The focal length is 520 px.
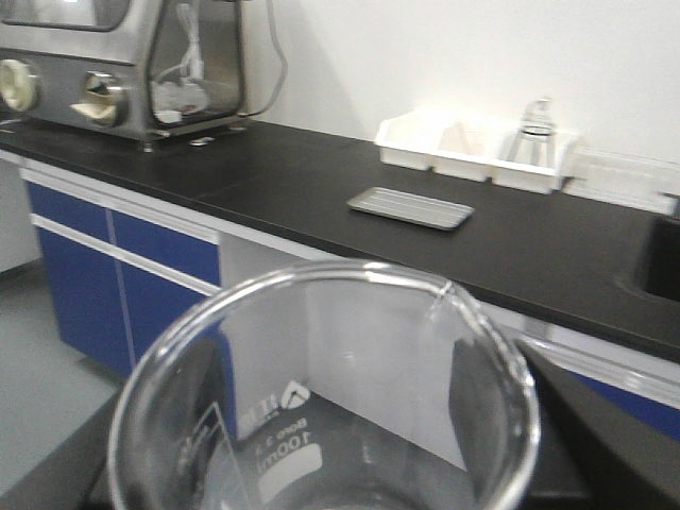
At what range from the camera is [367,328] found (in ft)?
0.386

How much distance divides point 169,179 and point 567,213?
0.929m

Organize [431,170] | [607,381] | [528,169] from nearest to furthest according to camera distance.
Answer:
[607,381] < [528,169] < [431,170]

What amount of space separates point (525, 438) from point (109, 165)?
1448 millimetres

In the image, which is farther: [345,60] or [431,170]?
[345,60]

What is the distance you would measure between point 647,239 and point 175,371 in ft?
3.683

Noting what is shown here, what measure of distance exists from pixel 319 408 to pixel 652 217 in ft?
4.043

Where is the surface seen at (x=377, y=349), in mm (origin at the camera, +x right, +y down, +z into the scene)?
(8, 25, 118)

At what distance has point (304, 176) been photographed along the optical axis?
133.0 centimetres

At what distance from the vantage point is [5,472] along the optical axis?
1.367 m

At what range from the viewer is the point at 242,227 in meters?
1.094

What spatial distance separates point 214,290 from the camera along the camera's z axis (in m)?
1.222

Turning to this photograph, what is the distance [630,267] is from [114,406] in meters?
0.984

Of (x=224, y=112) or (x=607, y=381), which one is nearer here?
(x=607, y=381)

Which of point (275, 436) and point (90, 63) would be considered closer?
point (275, 436)

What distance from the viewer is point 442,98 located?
5.076 ft

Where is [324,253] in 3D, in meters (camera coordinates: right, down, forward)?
(-0.031, 0.028, 0.976)

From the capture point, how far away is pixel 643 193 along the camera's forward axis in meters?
1.214

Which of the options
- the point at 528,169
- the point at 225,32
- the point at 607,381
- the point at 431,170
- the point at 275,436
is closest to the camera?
the point at 275,436

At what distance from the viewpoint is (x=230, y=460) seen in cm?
11.1

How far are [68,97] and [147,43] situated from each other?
0.356m

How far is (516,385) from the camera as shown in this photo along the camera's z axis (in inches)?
3.81

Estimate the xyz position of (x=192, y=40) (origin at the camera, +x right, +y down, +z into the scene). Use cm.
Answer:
(-44.5, -59.5, 157.6)
